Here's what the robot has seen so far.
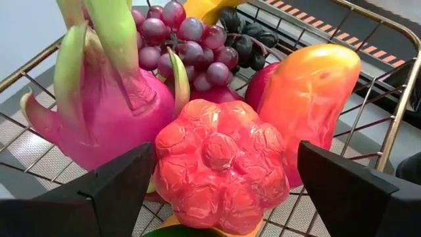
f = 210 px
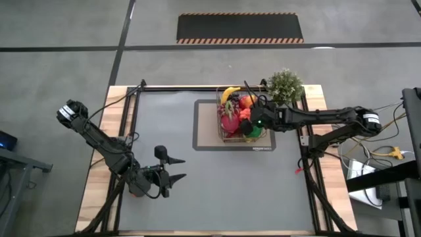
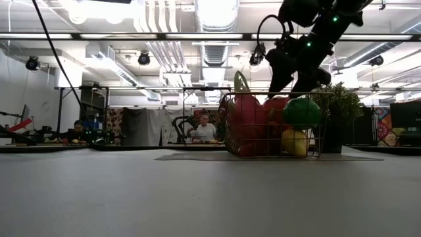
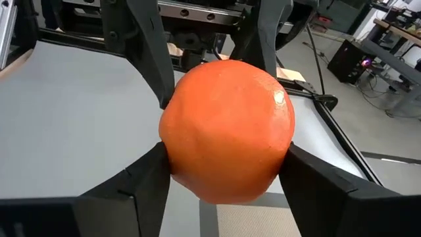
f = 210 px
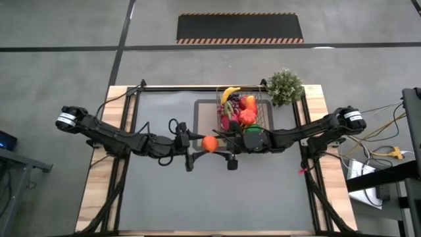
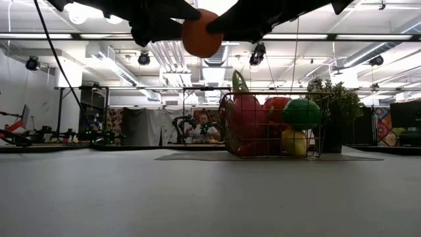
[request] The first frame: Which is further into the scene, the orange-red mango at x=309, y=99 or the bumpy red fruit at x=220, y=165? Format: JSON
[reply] {"result": "orange-red mango"}
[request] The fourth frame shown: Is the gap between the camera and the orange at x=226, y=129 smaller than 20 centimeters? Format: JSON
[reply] {"result": true}
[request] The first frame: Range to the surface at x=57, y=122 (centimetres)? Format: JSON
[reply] {"result_cm": 14}
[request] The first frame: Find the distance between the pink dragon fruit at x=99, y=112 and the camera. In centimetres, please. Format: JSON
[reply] {"result_cm": 12}
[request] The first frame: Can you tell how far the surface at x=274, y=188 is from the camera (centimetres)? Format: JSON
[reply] {"result_cm": 11}
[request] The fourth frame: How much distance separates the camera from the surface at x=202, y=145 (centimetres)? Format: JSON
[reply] {"result_cm": 8}
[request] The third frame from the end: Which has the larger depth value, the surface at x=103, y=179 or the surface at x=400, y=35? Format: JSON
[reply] {"result": "surface at x=400, y=35"}
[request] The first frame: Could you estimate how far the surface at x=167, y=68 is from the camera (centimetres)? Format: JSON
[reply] {"result_cm": 16}
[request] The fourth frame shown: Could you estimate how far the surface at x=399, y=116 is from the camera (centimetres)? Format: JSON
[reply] {"result_cm": 267}
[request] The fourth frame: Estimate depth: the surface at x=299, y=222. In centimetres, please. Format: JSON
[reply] {"result_cm": 8}
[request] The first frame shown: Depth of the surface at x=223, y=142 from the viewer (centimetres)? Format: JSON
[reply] {"result_cm": 11}
